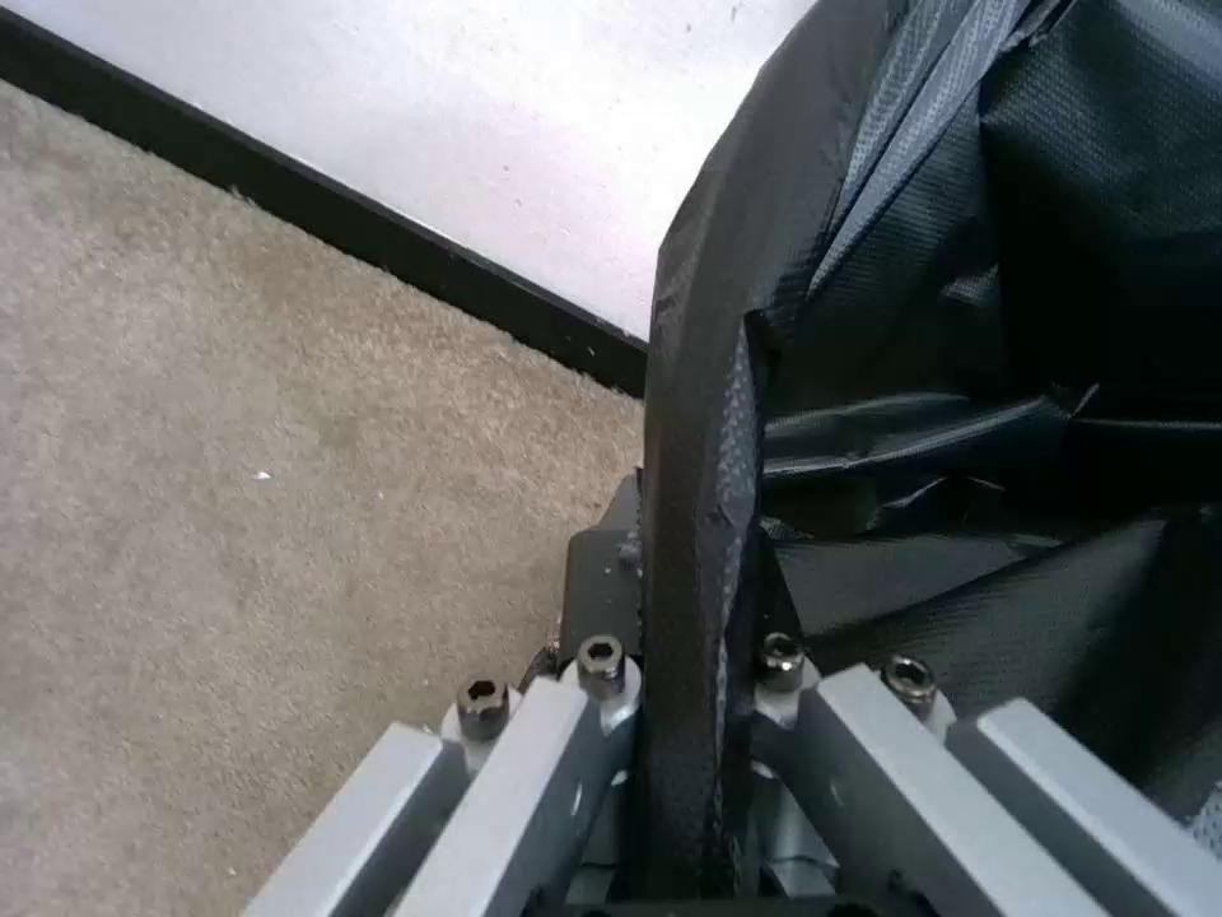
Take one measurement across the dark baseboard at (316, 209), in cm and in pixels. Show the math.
Actual size ~ 5.1 cm
Edge pixels: (306, 230), (331, 181)
Apparent size = sqrt((331 - 306)**2 + (230 - 181)**2) = 55 px
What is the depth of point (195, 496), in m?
0.445
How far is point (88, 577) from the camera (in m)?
0.401
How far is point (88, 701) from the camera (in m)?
0.374
